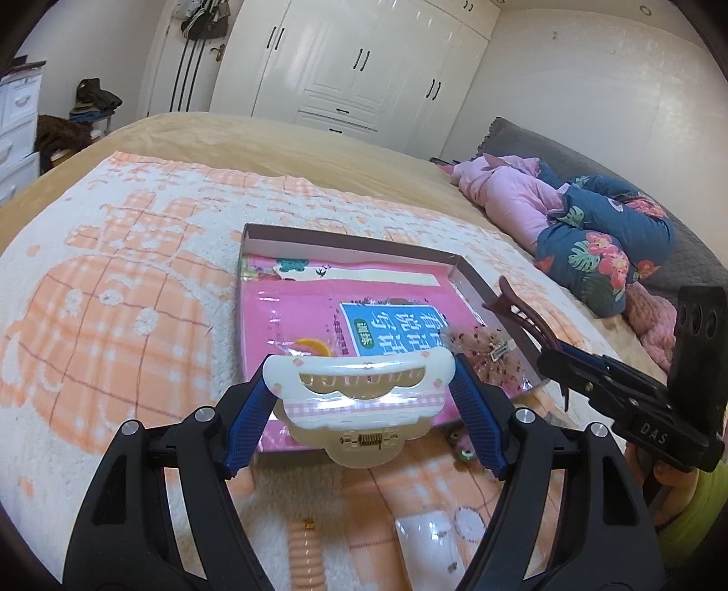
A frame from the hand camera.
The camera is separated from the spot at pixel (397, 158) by 1.38 meters.
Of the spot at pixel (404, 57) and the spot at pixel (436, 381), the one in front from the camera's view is the spot at pixel (436, 381).
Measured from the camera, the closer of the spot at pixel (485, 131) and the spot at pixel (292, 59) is the spot at pixel (292, 59).
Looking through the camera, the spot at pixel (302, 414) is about 0.09 meters away.
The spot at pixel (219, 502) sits 0.04 meters from the camera.
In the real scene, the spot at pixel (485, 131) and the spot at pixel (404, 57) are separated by 1.04 meters, point to point.
